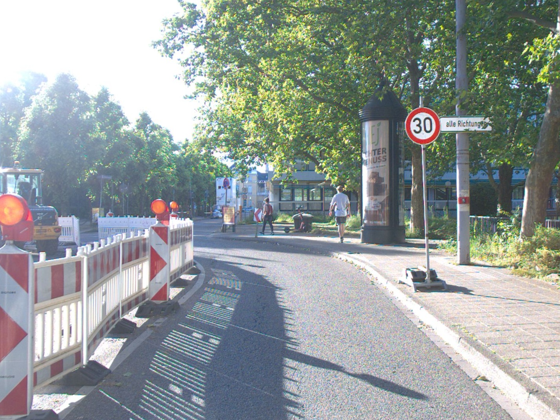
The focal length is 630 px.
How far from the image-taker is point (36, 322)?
427 cm

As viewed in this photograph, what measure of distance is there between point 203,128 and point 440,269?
31.7 metres

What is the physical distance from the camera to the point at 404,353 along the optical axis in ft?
21.5

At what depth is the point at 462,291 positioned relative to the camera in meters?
9.83

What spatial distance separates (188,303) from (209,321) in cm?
131

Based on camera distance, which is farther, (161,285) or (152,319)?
(161,285)

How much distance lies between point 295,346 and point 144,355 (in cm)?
159

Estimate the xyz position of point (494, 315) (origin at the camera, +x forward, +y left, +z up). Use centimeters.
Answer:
(778, -267, -125)

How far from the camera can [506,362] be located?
5.63 meters

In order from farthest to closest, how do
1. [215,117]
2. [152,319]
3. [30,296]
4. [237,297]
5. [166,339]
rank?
1. [215,117]
2. [237,297]
3. [152,319]
4. [166,339]
5. [30,296]

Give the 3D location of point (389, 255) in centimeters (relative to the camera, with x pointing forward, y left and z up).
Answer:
(1627, -283, -114)

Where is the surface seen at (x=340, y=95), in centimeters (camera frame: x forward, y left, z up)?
(2717, -263, 470)

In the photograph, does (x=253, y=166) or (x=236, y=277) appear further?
(x=253, y=166)

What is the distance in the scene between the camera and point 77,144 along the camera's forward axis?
40.6m

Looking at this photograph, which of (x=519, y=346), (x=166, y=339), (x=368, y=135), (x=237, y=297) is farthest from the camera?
(x=368, y=135)

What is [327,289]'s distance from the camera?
36.8 feet

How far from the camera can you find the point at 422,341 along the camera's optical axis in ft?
23.4

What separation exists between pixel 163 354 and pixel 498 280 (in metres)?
6.81

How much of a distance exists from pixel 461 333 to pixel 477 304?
1882mm

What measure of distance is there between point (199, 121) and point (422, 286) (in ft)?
113

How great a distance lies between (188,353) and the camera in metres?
6.55

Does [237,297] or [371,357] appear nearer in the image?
[371,357]

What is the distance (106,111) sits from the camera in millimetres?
47748
